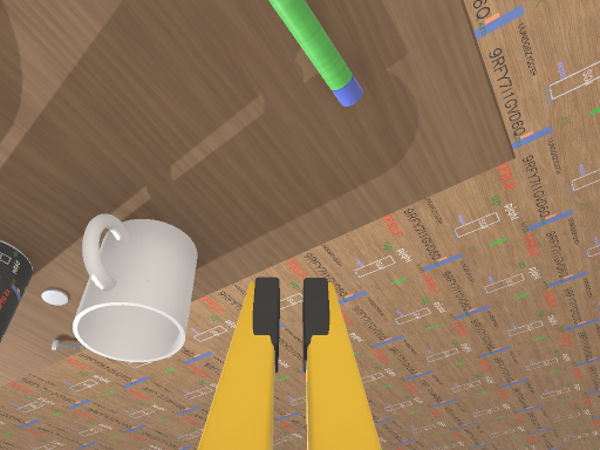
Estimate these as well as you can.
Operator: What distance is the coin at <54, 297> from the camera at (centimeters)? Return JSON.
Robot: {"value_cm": 41.5}
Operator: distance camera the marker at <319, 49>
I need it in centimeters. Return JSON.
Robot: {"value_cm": 25.5}
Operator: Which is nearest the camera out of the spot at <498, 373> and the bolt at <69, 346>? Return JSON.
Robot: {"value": "bolt at <69, 346>"}
